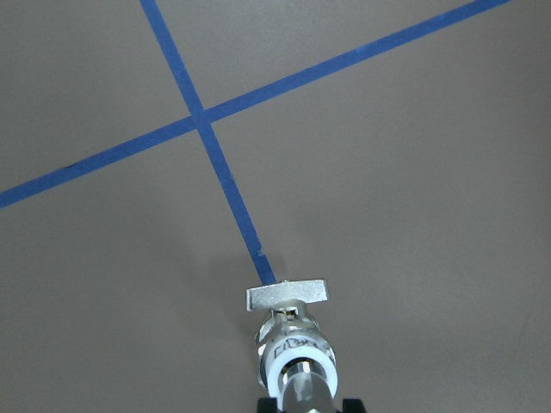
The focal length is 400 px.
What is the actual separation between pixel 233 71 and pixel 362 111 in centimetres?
9.6

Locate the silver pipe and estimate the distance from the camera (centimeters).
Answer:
(301,386), 17.0 centimeters

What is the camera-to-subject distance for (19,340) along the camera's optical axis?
26.9 centimetres

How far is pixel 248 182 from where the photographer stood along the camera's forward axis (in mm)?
281

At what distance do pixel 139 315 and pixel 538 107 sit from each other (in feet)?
1.069

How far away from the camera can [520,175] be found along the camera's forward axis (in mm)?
292

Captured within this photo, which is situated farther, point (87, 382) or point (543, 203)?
point (543, 203)

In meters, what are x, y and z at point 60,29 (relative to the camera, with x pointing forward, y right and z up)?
(0.274, -0.149, 0.122)

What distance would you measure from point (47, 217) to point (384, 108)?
248 mm

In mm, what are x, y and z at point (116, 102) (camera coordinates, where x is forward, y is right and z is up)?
(275, -110, 71)

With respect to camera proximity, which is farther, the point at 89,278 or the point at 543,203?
the point at 543,203

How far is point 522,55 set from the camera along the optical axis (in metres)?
0.294

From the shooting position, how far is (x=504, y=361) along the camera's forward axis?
11.41 inches

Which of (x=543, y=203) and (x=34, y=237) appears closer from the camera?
(x=34, y=237)

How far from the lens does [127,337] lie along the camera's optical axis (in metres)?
0.274

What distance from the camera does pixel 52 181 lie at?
27.2 centimetres

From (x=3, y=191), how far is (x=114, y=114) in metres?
0.091

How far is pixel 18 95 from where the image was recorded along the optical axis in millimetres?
271
